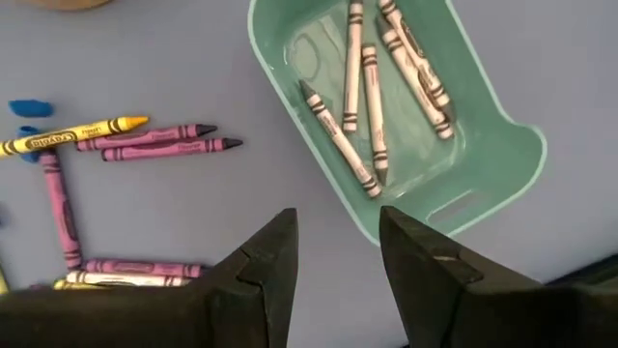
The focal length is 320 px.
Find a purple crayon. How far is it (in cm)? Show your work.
Pixel: (191, 130)
Edges: (76, 147), (216, 127)
Apparent size = √((216 - 76)² + (147 - 127)²) = 141 px
True size ≈ 9.1 cm
Distance = focal length · true size / apparent size = 320 · 9.1 / 141 = 20.7 cm
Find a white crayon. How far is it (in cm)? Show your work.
Pixel: (372, 188)
Edges: (299, 81), (377, 195)
Apparent size = √((377 - 299)² + (195 - 81)²) = 138 px
True size ≈ 9.0 cm
Distance = focal length · true size / apparent size = 320 · 9.0 / 138 = 20.9 cm
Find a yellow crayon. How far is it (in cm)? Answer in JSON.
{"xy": [40, 141], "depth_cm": 19.9}
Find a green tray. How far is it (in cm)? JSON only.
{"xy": [458, 178], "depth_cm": 20.3}
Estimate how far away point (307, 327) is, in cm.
23.3
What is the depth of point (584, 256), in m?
0.229
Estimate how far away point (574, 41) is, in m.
0.208
